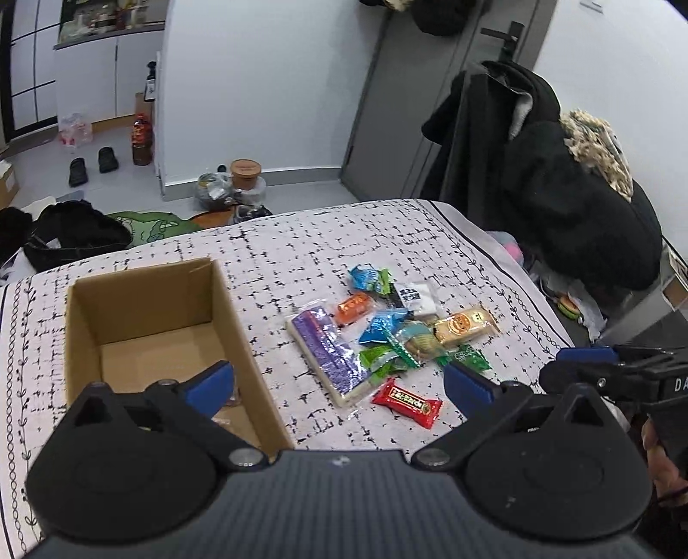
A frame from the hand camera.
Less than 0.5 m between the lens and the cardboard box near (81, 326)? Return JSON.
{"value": true}
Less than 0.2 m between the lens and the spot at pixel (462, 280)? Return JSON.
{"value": false}
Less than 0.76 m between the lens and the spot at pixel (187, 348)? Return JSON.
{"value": true}
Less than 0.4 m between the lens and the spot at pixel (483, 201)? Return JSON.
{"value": false}
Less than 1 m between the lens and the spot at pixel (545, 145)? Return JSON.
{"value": true}
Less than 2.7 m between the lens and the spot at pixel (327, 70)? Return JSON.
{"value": true}
